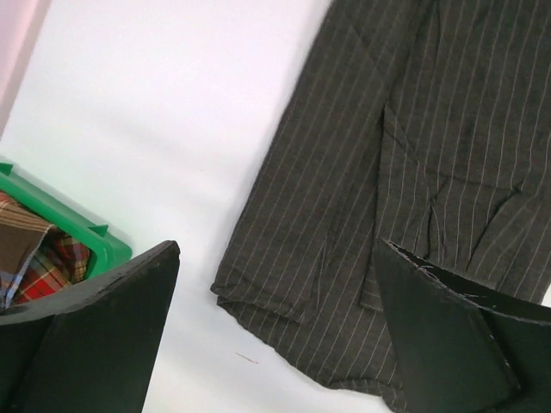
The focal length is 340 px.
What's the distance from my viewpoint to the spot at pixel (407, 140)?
Roughly 12.1 in.
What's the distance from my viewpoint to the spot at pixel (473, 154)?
Roughly 11.5 in.
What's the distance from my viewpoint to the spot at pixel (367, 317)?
Roughly 12.1 in.
